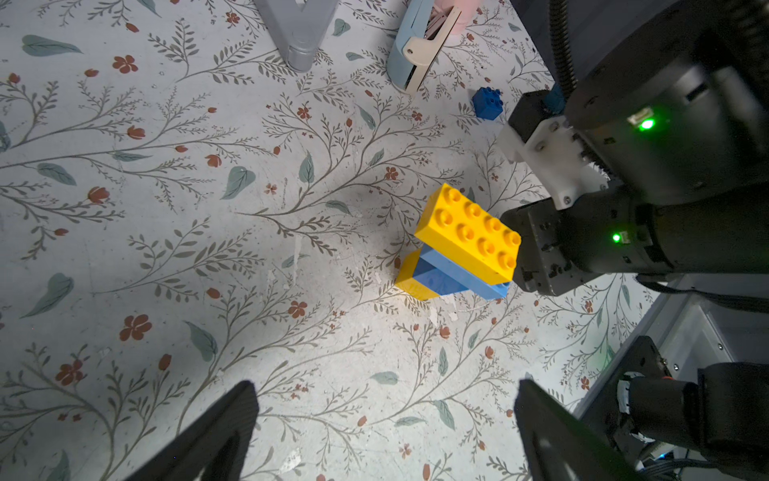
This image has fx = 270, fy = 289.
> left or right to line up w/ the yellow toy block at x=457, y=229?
Right.
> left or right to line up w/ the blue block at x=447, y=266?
Right.
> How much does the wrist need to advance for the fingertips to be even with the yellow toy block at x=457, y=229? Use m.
0.083 m.
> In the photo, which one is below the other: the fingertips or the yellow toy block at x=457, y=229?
The fingertips.
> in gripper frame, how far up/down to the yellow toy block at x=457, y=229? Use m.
Up 0.021 m.
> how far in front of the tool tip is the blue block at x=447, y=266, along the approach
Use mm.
89 mm.
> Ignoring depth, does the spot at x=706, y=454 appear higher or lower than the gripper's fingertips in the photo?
Lower.
